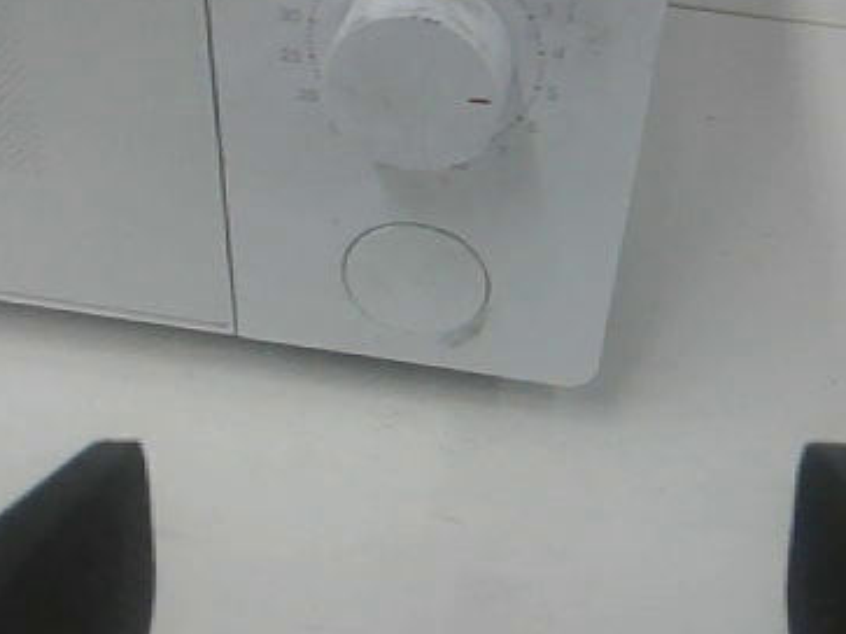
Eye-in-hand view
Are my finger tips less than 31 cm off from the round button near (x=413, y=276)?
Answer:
yes
